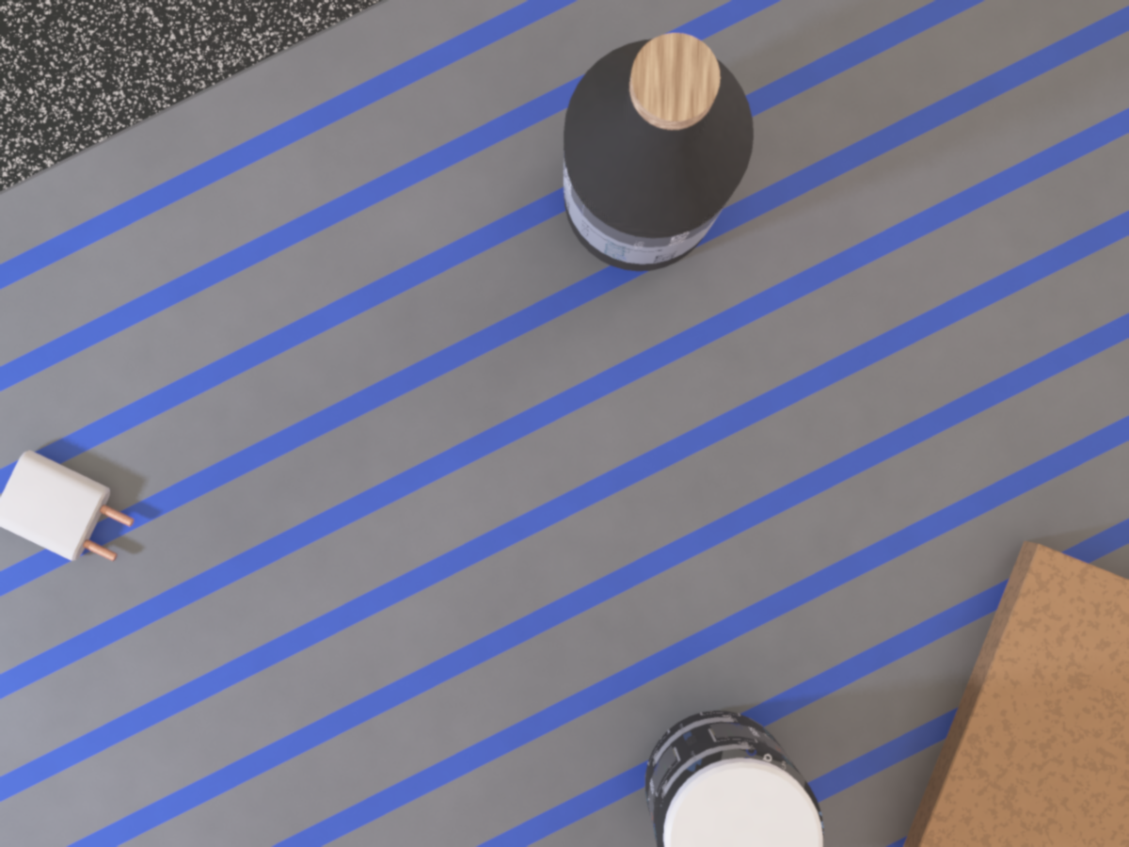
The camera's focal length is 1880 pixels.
How much is the distance from the charger seen at (x=55, y=506) to the point at (x=707, y=541)? Reply in plain English. Close to 321 millimeters.
Find the distance between the charger seen at (x=55, y=506) and the camera. Reply in plain English. 923 millimeters, roughly.
Of the two, the bottle seen at (x=653, y=151) and the point at (x=137, y=247), which one is farther back? Reply in plain English. It's the point at (x=137, y=247).
Seen from the camera, which is farther off, the point at (x=643, y=135) or the point at (x=707, y=541)? Reply in plain English. The point at (x=707, y=541).
Depth to the point at (x=1020, y=747), please. Reply in plain English. It's 906 millimeters away.
